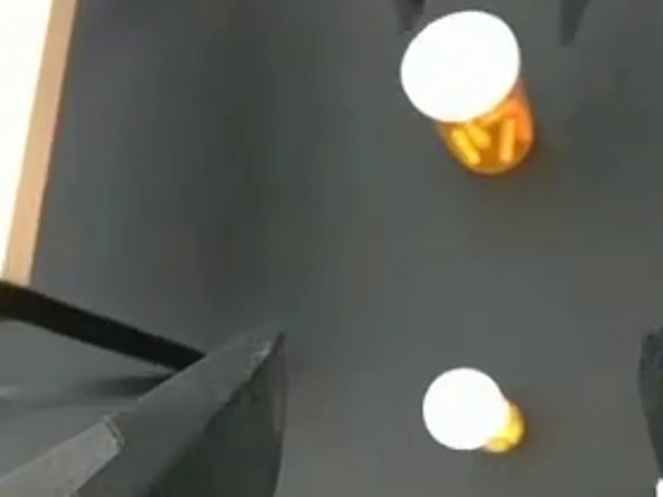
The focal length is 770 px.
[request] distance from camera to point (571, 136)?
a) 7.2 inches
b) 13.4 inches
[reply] b
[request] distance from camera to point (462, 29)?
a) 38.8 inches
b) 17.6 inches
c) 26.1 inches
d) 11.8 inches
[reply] d
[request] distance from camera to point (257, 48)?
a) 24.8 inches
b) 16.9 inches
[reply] b
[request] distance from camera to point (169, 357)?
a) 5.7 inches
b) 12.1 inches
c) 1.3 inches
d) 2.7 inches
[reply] b
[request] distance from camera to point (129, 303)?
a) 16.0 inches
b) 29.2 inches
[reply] a
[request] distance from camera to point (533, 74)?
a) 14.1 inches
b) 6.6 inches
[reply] a
